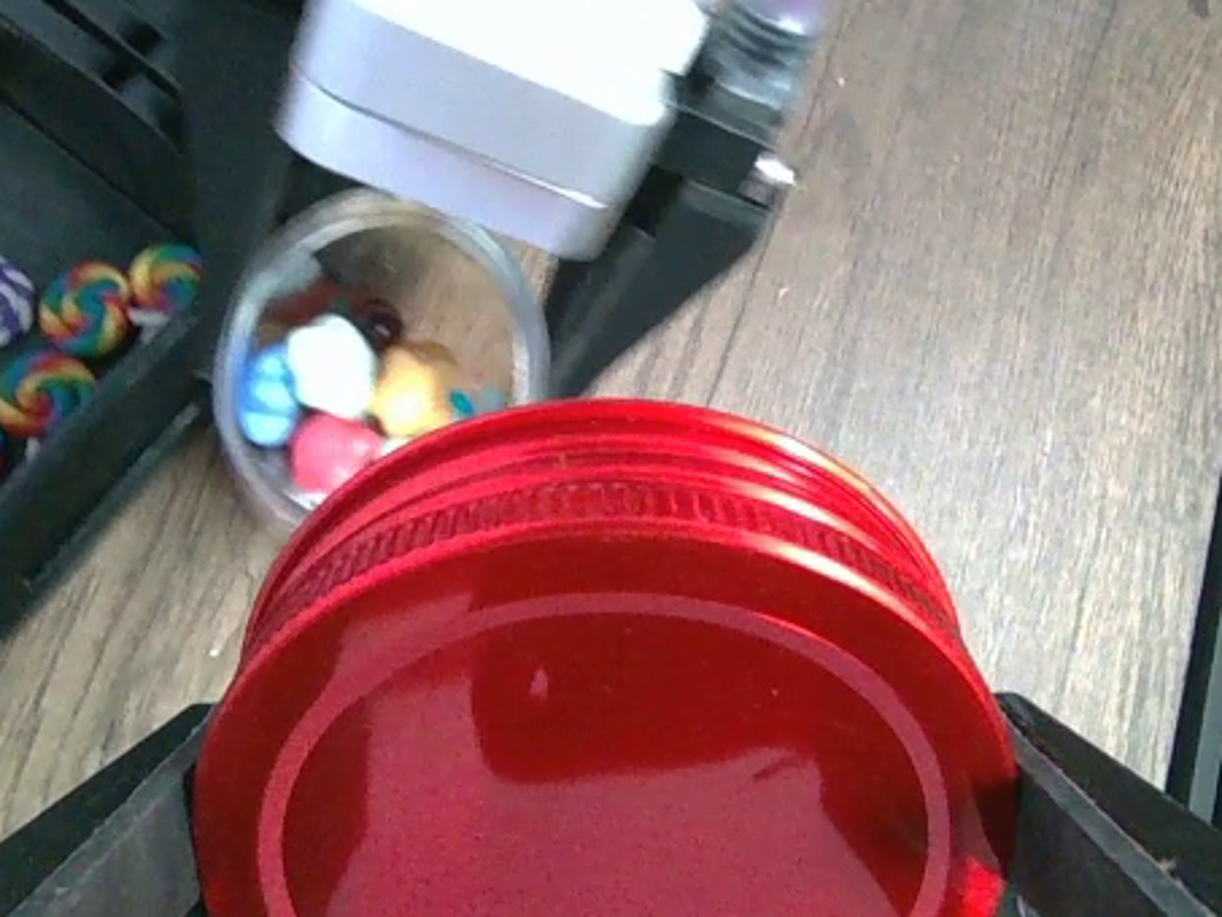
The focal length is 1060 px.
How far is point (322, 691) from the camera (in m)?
0.072
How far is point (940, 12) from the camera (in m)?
0.388
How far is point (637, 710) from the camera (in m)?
0.078
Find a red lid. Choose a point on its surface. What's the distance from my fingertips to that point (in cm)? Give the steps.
Where the fingertips would meet: at (608, 763), depth ≈ 9.5 cm
Red lid: at (605, 721), depth ≈ 7.8 cm
Forward = object depth - fingertip depth = 7.8 - 9.5 = -1.7 cm
Right of the fingertips ≈ 0.0 cm
Down from the fingertips ≈ -0.9 cm
Total distance = sqrt(forward^2 + right^2 + down^2) = sqrt((-1.7)^2 + 0.0^2 + (-0.9)^2) = 1.9 cm
